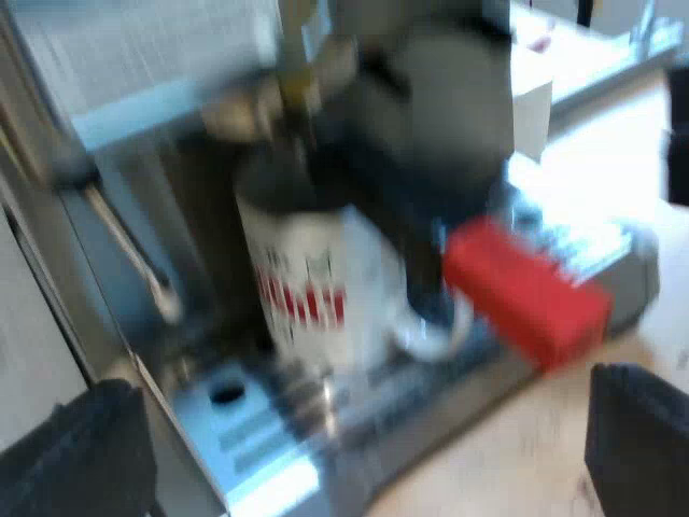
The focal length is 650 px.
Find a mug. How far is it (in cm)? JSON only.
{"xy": [312, 291], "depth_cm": 30.3}
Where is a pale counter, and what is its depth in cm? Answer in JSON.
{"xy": [603, 53], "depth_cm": 67.6}
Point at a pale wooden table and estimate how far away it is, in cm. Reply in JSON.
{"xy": [517, 462], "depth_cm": 35.5}
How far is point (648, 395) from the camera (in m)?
0.099
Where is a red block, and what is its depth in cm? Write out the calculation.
Location: (528, 291)
Edges: (446, 250), (597, 344)
Size in the image = √((597 - 446)² + (344 - 250)²) = 178 px
Real size ≈ 4.8 cm
Distance = focal length · real size / size in the image = 650 · 4.8 / 178 = 17.5 cm
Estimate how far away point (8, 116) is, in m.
0.164
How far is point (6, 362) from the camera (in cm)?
36.7
